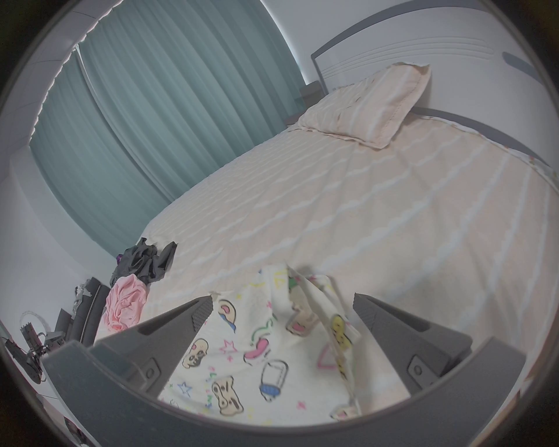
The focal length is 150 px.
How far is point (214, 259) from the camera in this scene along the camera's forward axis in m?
0.318

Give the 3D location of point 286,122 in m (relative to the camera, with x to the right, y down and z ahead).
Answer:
(0.067, -0.989, 1.307)

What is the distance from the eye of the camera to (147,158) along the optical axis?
108.4cm

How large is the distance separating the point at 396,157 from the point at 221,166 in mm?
1420

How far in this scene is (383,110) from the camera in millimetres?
321

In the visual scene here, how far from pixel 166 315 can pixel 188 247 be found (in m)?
0.437

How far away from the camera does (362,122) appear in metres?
0.364

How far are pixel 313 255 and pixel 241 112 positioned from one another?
1430 millimetres

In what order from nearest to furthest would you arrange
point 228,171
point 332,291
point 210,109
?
point 332,291
point 228,171
point 210,109

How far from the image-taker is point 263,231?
0.309 metres

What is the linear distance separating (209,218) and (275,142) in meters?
0.631

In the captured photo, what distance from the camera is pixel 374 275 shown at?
0.159 m

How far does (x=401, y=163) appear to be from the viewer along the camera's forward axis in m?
0.258

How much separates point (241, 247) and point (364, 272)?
23.0cm

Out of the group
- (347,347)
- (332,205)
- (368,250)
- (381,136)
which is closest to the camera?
(347,347)

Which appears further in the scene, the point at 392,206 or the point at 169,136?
the point at 169,136

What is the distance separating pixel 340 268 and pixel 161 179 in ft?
5.647

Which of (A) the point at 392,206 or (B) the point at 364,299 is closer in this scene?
(B) the point at 364,299

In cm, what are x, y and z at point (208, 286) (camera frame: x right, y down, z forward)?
(-14.2, 12.5, 27.0)

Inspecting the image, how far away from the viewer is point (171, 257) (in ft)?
1.411

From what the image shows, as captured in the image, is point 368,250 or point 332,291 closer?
point 332,291

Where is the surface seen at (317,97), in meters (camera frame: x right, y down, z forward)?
(0.323, -1.067, 1.017)

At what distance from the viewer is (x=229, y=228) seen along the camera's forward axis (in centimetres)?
38.1
